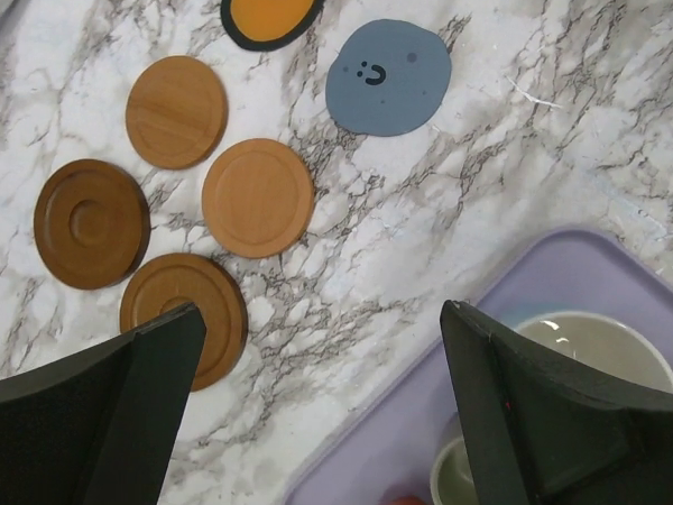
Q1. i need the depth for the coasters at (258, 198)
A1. Roughly 33.2 cm

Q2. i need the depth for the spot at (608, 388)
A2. Roughly 7.3 cm

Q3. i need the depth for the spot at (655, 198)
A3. Roughly 26.9 cm

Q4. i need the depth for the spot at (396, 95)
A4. Roughly 31.0 cm

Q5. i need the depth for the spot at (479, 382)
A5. Roughly 11.0 cm

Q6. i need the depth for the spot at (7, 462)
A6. Roughly 6.3 cm

